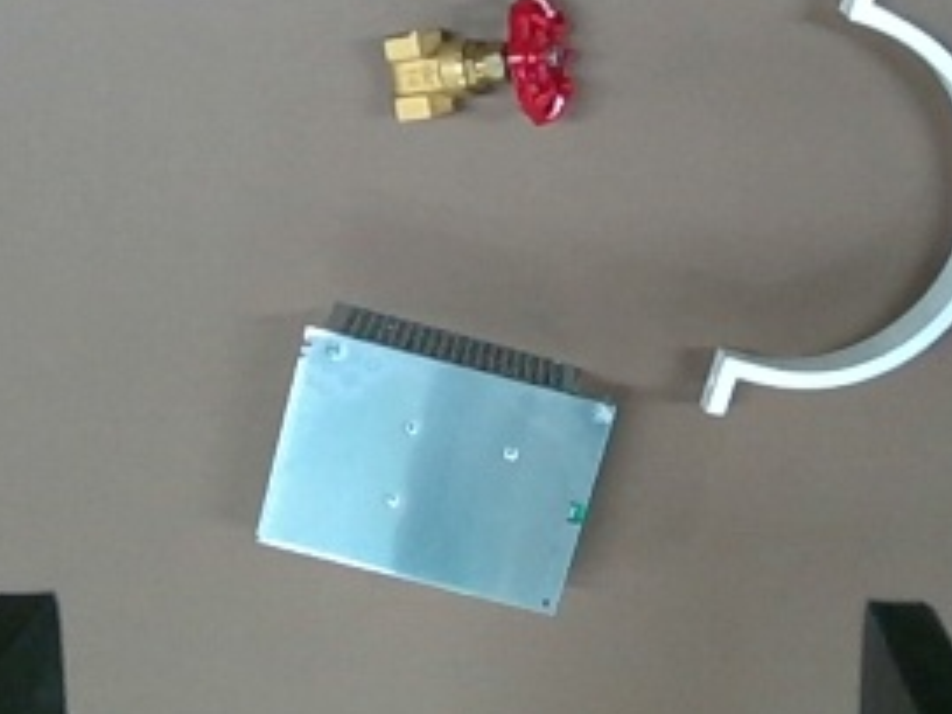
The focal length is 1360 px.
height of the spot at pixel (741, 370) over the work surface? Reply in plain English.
It's 2.5 centimeters up.

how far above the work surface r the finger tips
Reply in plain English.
The drop is 40.9 centimeters.

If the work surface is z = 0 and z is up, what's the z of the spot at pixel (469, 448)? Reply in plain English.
Its height is 3.7 centimeters.

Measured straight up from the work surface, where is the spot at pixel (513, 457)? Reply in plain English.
Its height is 3.7 centimeters.

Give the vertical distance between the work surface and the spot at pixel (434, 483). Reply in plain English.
It's 3.7 centimeters up.

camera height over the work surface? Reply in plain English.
It's 55.8 centimeters up.

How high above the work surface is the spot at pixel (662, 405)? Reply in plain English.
It's 0.0 centimeters up.

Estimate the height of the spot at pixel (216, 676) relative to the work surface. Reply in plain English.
Its height is 0.0 centimeters.

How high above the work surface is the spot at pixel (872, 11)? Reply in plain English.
It's 2.7 centimeters up.

